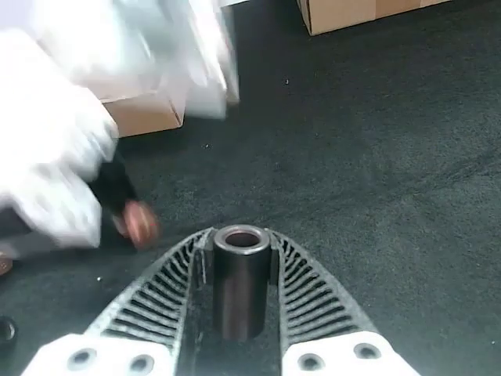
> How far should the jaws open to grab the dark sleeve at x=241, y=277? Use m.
0.019 m
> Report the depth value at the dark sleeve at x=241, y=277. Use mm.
120 mm
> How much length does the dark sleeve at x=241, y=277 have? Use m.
0.042 m
